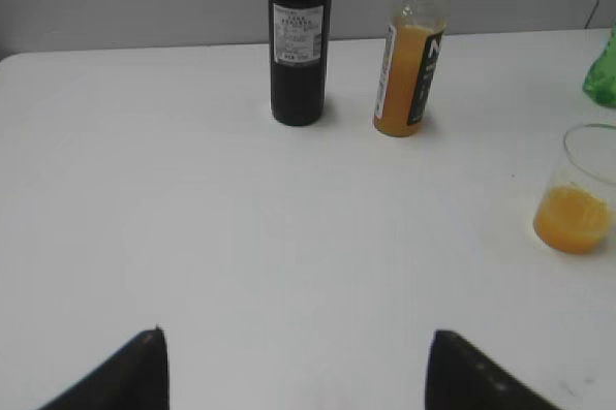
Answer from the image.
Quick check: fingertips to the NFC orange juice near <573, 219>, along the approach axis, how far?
28.7 centimeters.
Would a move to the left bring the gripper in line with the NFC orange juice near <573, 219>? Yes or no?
No.
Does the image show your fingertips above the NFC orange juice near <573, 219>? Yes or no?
No.
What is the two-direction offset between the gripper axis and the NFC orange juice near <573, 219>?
22.3 centimeters to the right / 6.0 centimeters down.
